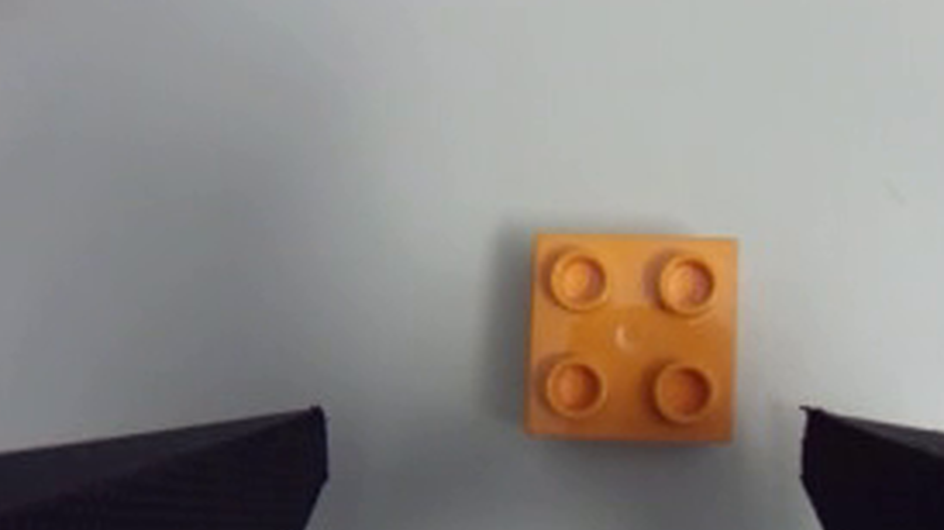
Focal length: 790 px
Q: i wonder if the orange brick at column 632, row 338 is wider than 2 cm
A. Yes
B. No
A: A
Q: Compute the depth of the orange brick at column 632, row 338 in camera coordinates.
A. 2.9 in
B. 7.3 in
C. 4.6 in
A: C
